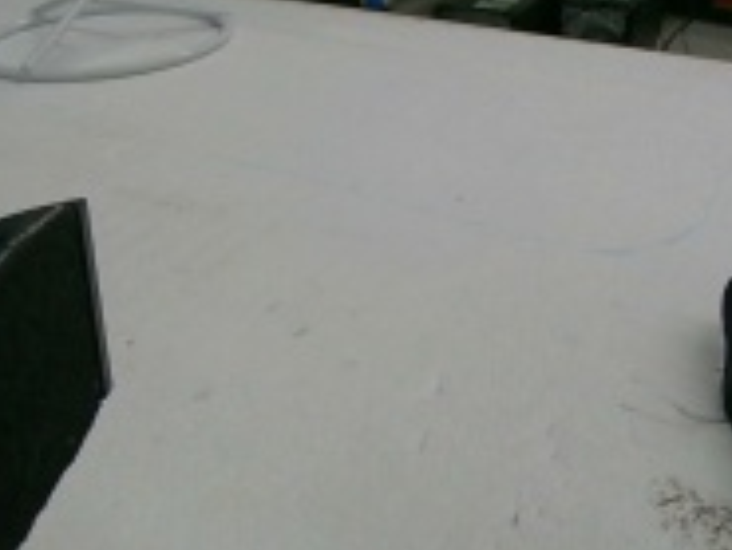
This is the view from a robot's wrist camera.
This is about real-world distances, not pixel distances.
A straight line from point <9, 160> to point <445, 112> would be 18.0 cm long.
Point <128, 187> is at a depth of 31.8 cm.
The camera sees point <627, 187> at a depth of 30.3 cm.
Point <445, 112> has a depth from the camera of 37.3 cm.
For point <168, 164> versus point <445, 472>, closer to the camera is point <445, 472>.
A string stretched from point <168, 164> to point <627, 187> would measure 17.4 cm.
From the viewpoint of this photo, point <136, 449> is 20.1 cm away.
